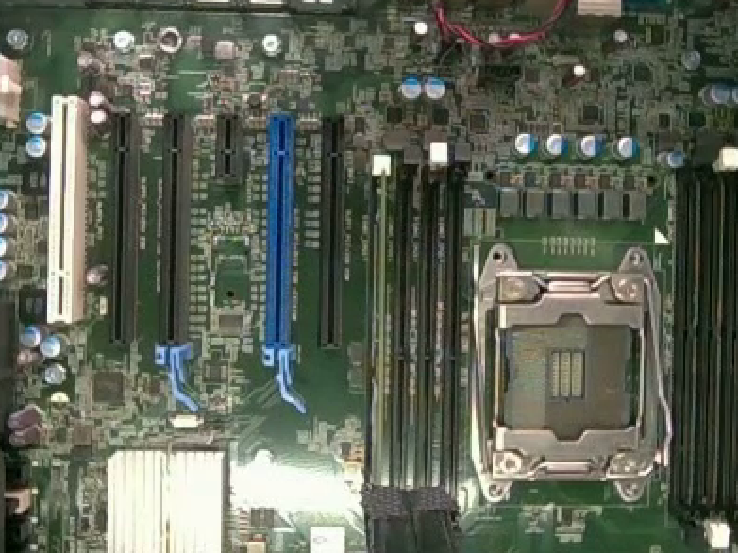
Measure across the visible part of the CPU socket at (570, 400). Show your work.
True span ≈ 8.4 cm
Edges: (570, 272), (570, 480)
Span in pixels = 480 − 272 = 208 px
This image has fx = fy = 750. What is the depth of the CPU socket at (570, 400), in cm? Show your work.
Distance = focal length × true span / span in pixels = 750 × 8.4 / 208 = 30.3 cm
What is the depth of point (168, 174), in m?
0.29
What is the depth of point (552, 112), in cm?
30.3
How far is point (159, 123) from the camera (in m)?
0.30
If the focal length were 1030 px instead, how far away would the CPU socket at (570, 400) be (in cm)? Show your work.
Distance = focal length × true span / span in pixels = 1030 × 8.4 / 208 = 41.6 cm
